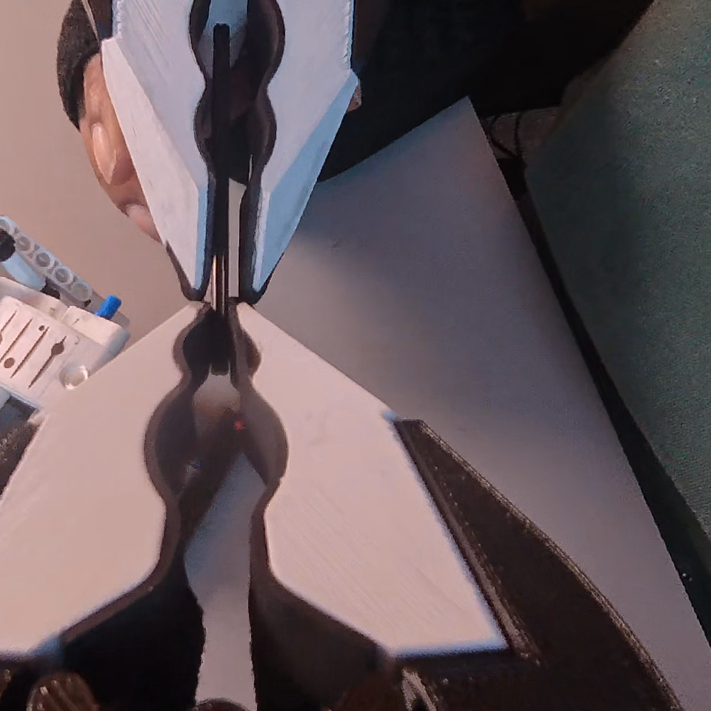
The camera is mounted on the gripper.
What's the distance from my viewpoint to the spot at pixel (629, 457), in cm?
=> 24.9 cm from the camera.
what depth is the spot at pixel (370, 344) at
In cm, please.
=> I'd estimate 25.1 cm.
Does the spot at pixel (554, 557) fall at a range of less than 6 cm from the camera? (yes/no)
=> no
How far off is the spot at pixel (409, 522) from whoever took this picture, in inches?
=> Depth: 3.2 in.
